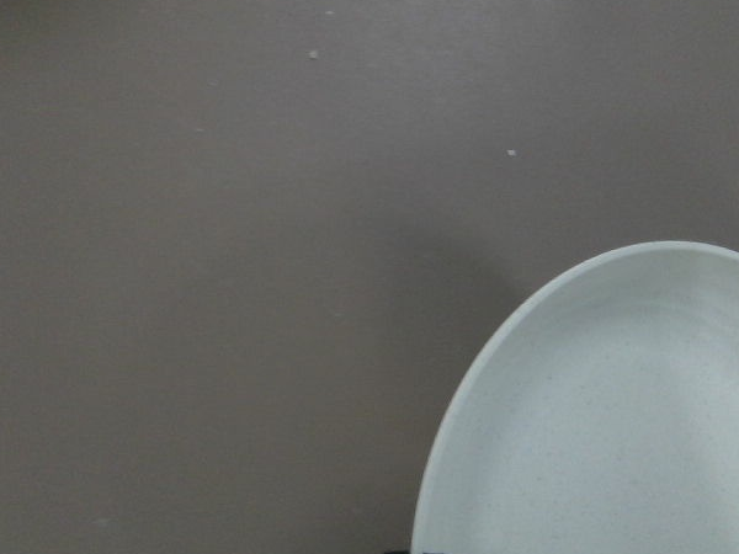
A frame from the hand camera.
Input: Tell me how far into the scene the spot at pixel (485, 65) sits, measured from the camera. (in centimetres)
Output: 29.8 cm
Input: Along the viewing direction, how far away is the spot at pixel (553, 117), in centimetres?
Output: 30.3 cm
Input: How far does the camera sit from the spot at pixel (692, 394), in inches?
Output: 8.4 in
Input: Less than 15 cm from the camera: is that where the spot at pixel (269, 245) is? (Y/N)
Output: N
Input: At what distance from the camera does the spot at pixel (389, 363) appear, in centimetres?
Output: 25.8 cm
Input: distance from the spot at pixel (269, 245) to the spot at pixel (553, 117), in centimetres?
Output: 16.6 cm
